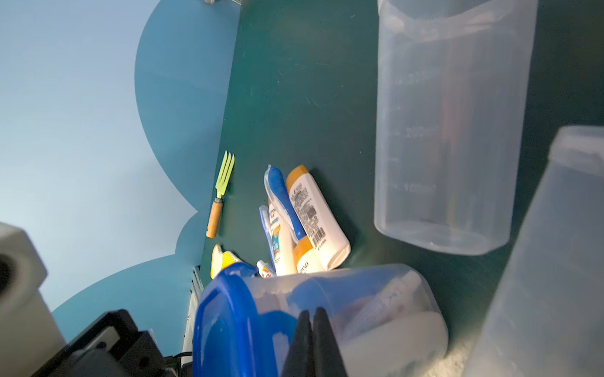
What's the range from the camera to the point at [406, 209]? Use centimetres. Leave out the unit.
13.5
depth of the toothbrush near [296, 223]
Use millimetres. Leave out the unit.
297
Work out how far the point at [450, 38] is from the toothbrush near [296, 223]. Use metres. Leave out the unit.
0.222
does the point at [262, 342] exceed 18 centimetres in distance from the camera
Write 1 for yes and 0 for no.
0
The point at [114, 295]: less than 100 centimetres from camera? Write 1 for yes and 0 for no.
1
